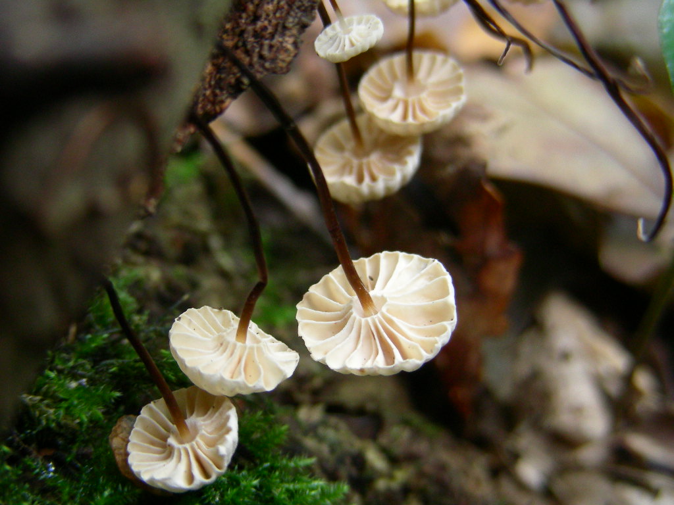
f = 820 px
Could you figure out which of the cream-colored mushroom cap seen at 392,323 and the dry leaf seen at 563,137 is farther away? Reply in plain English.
Between the cream-colored mushroom cap seen at 392,323 and the dry leaf seen at 563,137, the more distant from the lens is the dry leaf.
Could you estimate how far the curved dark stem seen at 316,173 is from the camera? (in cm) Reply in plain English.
Relative to the camera, the curved dark stem seen at 316,173 sits at a depth of 5.8cm.
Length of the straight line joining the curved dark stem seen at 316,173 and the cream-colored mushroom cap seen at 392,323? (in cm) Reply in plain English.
The 3D distance between the curved dark stem seen at 316,173 and the cream-colored mushroom cap seen at 392,323 comes to 1.2cm.
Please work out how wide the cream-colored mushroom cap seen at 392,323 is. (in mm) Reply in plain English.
A grasp on the cream-colored mushroom cap seen at 392,323 requires a jaw opening of about 11mm.
